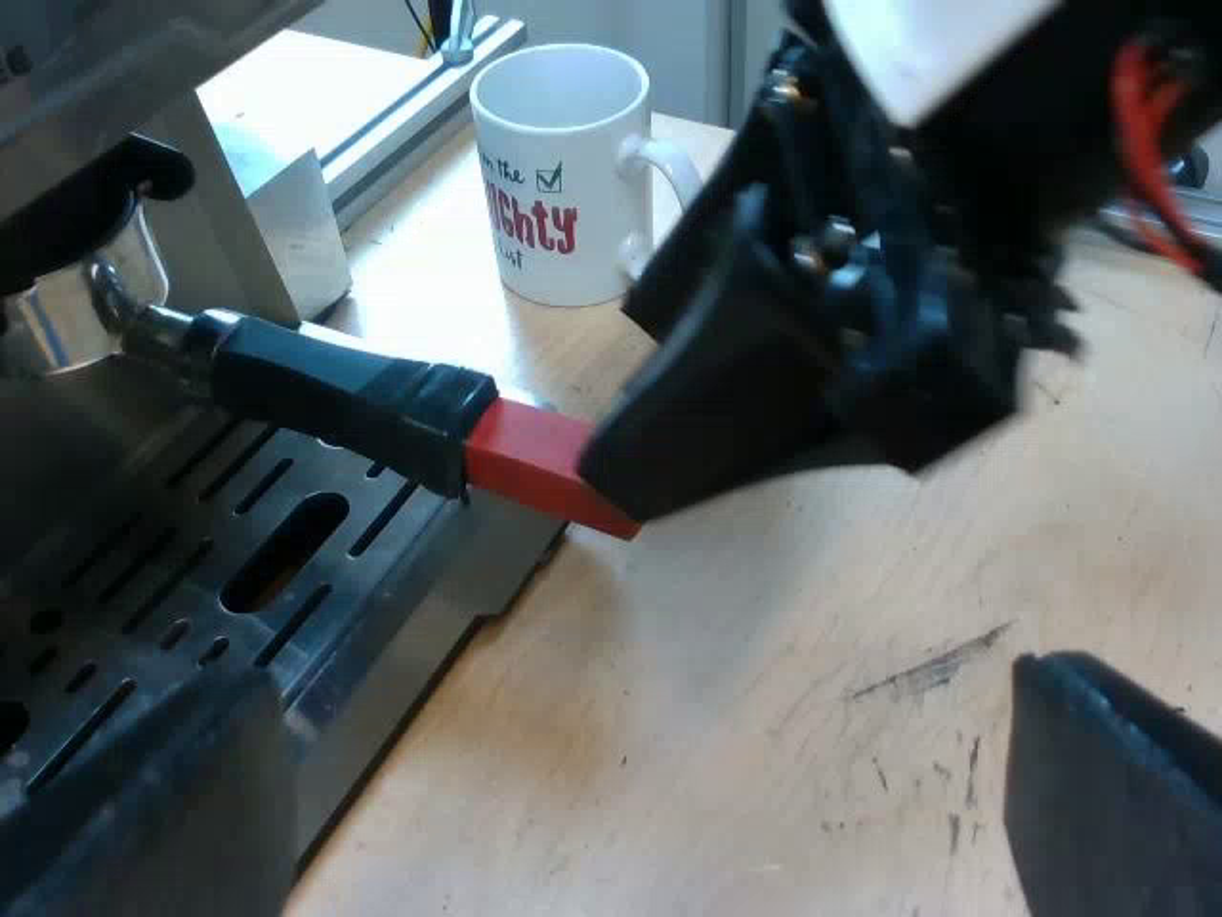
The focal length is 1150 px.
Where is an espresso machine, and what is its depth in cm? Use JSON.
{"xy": [209, 591], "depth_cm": 37.4}
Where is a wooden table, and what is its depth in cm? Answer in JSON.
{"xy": [764, 688], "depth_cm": 40.7}
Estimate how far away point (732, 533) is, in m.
0.46
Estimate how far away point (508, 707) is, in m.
0.41
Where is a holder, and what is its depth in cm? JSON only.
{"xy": [287, 367], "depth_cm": 29.2}
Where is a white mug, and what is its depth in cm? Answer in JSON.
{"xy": [566, 174], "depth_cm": 50.8}
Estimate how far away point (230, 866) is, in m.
0.10
